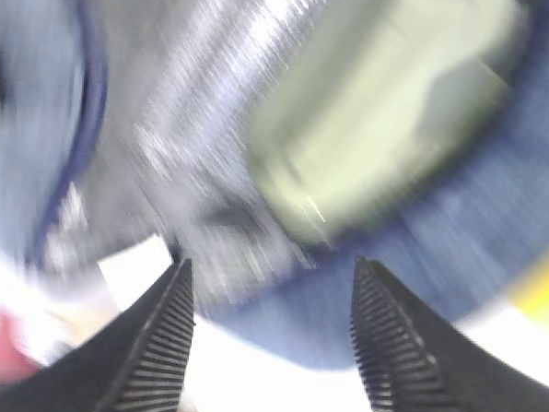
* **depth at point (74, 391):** 66 millimeters
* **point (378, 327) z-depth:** 97 millimeters
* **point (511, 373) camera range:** 70 millimeters
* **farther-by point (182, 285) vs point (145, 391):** 25 millimeters
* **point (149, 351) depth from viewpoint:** 84 millimeters
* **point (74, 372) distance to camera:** 71 millimeters
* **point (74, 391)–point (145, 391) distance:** 18 millimeters
